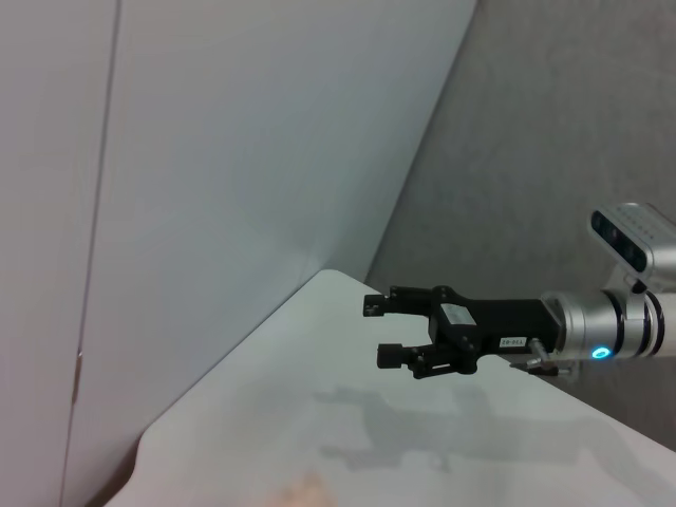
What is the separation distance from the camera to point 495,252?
108.6 centimetres

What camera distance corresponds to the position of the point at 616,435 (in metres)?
0.736

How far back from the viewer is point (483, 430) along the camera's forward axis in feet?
2.239

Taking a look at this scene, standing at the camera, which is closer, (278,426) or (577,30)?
(278,426)

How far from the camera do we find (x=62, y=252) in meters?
0.344

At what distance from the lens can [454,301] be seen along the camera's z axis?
0.516 m

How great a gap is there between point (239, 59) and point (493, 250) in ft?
2.489

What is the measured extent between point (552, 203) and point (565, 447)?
1.428ft

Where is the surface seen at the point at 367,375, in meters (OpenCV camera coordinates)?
(0.039, 0.130, 0.700)

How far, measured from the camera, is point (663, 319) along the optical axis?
1.589ft

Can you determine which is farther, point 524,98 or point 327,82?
point 524,98

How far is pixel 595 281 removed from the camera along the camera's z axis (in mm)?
1036

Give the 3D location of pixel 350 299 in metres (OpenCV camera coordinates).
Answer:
(0.024, 0.054, 0.807)

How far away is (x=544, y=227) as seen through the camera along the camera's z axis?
40.64 inches

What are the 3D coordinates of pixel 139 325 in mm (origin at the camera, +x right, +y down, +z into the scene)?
(-136, 50, 460)

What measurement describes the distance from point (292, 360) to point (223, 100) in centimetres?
34.2

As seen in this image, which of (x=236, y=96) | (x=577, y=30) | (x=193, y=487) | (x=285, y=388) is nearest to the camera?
(x=236, y=96)

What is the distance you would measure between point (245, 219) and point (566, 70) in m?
0.608

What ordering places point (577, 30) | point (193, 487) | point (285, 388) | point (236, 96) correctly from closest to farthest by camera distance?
point (236, 96), point (193, 487), point (285, 388), point (577, 30)

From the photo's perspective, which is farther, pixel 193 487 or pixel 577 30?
pixel 577 30

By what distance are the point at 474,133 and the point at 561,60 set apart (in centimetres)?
16.2

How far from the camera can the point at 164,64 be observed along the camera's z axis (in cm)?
34.7

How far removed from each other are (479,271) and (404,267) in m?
0.137
